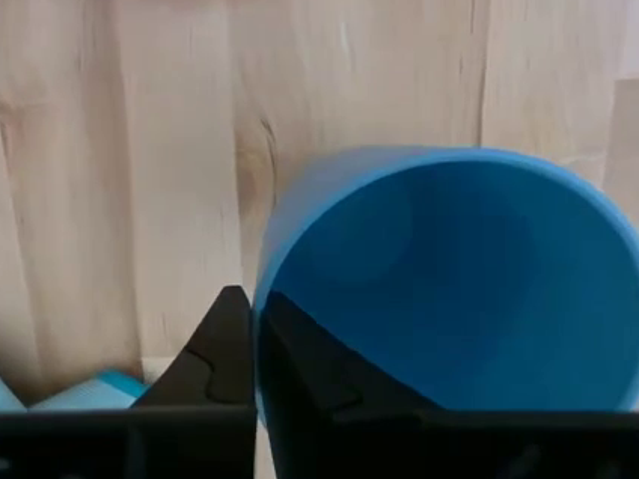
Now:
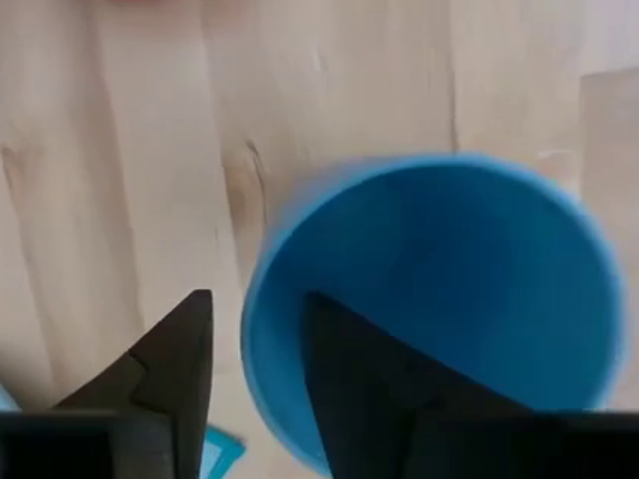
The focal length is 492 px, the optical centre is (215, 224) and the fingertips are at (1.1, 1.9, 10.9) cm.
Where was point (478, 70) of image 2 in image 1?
[511, 62]
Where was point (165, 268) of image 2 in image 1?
[163, 246]
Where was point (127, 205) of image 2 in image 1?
[127, 176]
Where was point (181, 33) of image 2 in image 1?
out of view
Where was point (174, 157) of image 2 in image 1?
[182, 129]
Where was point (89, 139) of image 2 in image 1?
[94, 101]
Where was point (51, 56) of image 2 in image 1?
[57, 2]
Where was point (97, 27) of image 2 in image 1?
out of view
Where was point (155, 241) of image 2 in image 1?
[155, 217]
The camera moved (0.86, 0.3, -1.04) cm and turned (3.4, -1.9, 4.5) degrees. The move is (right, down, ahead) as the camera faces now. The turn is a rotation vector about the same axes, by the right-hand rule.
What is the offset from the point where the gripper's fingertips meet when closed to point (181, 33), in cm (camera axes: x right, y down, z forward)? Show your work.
Match in image 1: out of view, so can't triangulate
Depth ≈ 19.0 cm
Right of the camera = (x - centre x) · depth / focal length = (181 - 215) · 19.0 / 492 = -1.3 cm
Down from the camera = (y - centre y) · depth / focal length = (33 - 224) · 19.0 / 492 = -7.4 cm
From the fingertips = (right, down, depth) - fingertips = (-1.3, -7.4, 19.0) - (1.1, 1.9, 10.9) = (-2.4, -9.3, 8.1) cm
Is that point where the fingertips would close? no
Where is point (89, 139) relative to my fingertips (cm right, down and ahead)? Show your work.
Match in image 1: (94, 101)
Lens distortion: small
With the camera's turn undone = (94, 101) rotated by (-3.4, 1.9, -4.5) degrees = (105, 141)
Parallax in x = 105 - 89 = 16 px
Pixels from centre = 105 - 215 = -110 px
Depth = (focal length · move right - pixels from centre · move ahead) / parallax = (492 · 0.86 - (-110) · (-1.04)) / 16 = (423.12 - 114.4) / 16 = 308.72 / 16 = 19.3 cm
Right of the camera = (x - centre x) · depth / focal length = (89 - 215) · 19.3 / 492 = -4.9 cm
Down from the camera = (y - centre y) · depth / focal length = (139 - 224) · 19.3 / 492 = -3.3 cm
From the fingertips = (right, down, depth) - fingertips = (-4.9, -3.3, 19.3) - (1.1, 1.9, 10.9) = (-6.0, -5.2, 8.4) cm
Is that point where the fingertips would close? no
